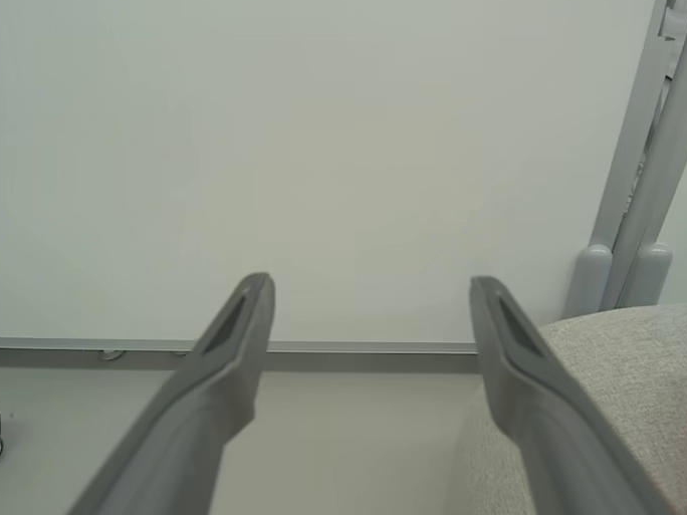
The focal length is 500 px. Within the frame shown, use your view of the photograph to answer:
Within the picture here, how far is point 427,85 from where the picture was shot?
477 millimetres

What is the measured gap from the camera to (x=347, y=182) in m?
0.537

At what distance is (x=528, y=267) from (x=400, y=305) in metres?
0.163

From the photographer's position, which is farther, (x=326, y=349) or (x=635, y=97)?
(x=326, y=349)

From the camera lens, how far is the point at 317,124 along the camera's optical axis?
503 millimetres

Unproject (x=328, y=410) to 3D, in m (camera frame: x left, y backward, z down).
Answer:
(0.019, -0.667, 0.206)

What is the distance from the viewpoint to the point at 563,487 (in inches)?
2.58

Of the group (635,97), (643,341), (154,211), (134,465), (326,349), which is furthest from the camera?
(326,349)

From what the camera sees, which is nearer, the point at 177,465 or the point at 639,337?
the point at 177,465

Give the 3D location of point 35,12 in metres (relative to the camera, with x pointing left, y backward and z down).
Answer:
(0.289, -0.453, -0.230)

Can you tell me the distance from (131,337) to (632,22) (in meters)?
0.688

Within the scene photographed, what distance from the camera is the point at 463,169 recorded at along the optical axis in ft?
1.713

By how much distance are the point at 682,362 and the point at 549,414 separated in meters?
0.246

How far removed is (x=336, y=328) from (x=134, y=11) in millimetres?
424

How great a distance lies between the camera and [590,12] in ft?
1.427

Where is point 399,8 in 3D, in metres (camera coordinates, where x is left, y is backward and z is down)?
(-0.051, -0.440, -0.227)

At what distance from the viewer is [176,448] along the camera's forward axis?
0.230 ft

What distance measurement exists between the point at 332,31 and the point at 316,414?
47.0 cm

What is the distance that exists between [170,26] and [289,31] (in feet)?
0.368

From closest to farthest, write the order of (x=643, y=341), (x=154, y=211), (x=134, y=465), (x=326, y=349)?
(x=134, y=465), (x=643, y=341), (x=154, y=211), (x=326, y=349)

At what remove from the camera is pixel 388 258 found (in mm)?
588

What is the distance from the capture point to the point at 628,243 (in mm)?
562

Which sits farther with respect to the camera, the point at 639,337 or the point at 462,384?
the point at 462,384
